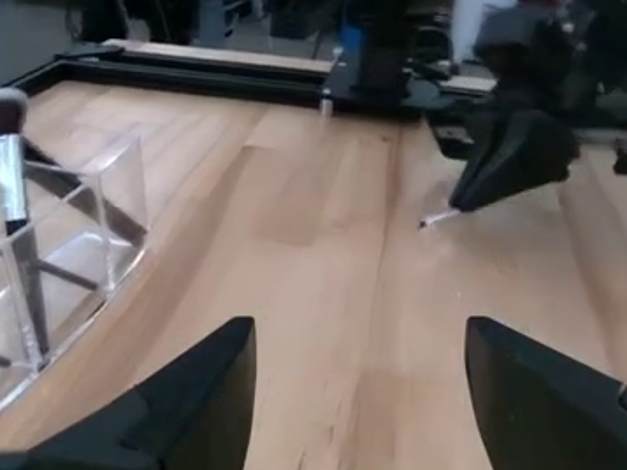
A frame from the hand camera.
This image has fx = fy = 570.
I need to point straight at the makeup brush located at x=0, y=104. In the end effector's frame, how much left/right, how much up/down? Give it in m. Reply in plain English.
To center the makeup brush located at x=0, y=104 on the tool axis, the gripper moves 0.171m left and 0.025m up.

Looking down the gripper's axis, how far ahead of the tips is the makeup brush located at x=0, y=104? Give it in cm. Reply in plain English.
Counting only the direction the gripper points, the makeup brush located at x=0, y=104 is ahead of the jaw tips by 20.2cm.

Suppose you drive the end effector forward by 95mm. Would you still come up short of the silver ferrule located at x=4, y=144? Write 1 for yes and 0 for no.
1

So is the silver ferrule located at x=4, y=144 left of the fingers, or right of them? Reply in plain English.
The silver ferrule located at x=4, y=144 is positioned to the gripper's left.

